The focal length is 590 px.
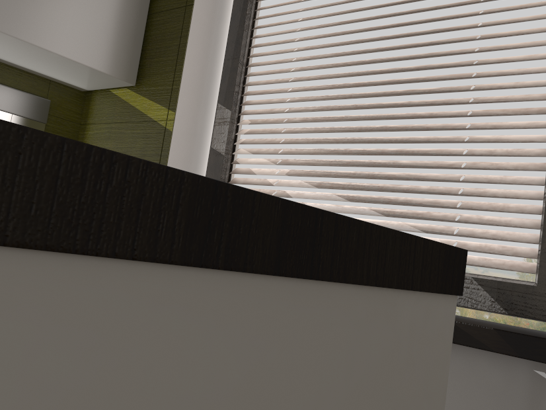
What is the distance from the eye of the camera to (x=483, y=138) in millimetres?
1532

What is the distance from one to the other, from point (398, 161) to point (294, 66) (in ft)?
30.8

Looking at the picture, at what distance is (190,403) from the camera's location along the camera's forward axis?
35 cm

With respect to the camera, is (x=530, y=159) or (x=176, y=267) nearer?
(x=176, y=267)

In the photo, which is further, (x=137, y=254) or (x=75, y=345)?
(x=137, y=254)

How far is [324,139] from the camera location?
184 centimetres

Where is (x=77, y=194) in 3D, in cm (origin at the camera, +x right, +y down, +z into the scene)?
(-9, 0, 28)

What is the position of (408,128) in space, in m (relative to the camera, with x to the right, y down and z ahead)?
(0.38, -0.21, 1.66)

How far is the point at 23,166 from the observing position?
0.83 feet

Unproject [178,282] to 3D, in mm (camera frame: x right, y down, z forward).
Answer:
(-55, 45, 338)

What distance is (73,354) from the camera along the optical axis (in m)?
0.29

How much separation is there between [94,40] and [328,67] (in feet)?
2.64

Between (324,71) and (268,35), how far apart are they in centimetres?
909

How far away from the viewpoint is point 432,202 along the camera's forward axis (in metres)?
1.59

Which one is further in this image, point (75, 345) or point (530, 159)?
point (530, 159)

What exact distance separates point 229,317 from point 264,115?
33.9 feet

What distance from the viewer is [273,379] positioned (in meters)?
0.42

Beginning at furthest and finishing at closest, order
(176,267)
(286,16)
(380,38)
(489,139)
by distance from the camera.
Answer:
(286,16) > (380,38) > (489,139) > (176,267)

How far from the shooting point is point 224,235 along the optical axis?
36cm

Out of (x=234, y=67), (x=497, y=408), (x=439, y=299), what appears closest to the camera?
(x=439, y=299)

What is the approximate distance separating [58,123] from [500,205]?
5.35 feet

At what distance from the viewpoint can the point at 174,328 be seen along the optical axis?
34cm

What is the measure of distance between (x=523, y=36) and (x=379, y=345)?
12.8 m
